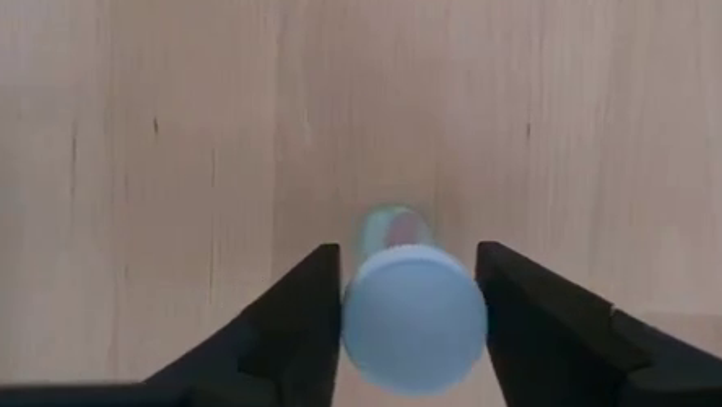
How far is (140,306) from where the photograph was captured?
162 mm

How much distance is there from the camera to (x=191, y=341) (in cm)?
16.4

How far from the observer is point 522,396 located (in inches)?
3.59

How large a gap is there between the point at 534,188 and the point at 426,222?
1.27 inches

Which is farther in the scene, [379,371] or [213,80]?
[213,80]

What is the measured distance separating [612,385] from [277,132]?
111 millimetres

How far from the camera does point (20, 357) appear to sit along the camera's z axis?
16.7 cm

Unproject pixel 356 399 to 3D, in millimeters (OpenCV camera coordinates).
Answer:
(-1, 60, 165)

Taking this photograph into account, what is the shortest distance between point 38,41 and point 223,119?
0.189ft

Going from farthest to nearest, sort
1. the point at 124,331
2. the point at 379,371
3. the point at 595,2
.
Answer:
the point at 124,331 → the point at 595,2 → the point at 379,371

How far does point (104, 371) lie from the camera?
16.7cm

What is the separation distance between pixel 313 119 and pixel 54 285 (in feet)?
0.31

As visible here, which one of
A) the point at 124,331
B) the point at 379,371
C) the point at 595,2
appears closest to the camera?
the point at 379,371

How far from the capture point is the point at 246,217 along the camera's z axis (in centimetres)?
15.6

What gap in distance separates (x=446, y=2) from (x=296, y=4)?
1.63 inches

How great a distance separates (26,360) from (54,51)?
0.10m

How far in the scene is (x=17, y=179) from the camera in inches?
6.17

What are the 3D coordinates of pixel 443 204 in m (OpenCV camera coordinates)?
(0.024, 0.000, 0.153)

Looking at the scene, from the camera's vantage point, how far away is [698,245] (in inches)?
6.01

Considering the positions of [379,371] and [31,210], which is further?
[31,210]

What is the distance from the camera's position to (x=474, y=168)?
15.1 centimetres

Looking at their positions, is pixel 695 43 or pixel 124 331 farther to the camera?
pixel 124 331

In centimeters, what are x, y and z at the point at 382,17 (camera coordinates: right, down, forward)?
(0.6, -5.2, 14.5)
